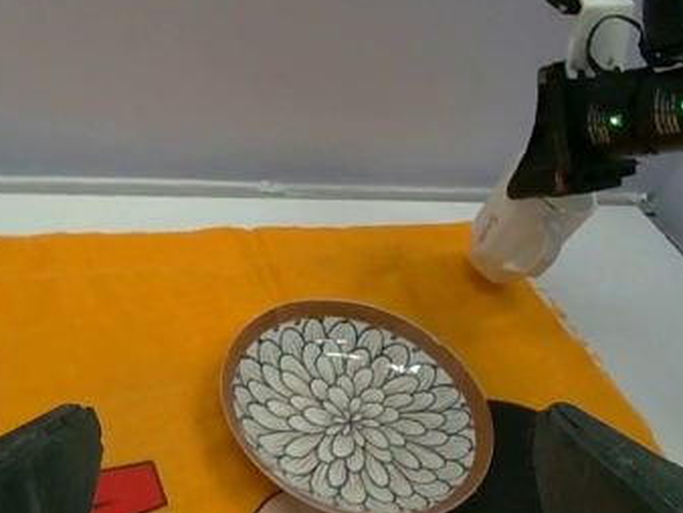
Input: distance camera the spot at column 639, row 198
Output: 1.039 meters
Input: distance camera the spot at column 483, row 297
Output: 0.758 meters
Input: distance camera the spot at column 645, row 370
Output: 0.752 meters
Input: distance camera the spot at column 95, row 437
Output: 0.148 meters
Input: distance camera the spot at column 560, row 231
Output: 0.698 meters
Input: distance camera the spot at column 368, row 461
Output: 0.556 meters
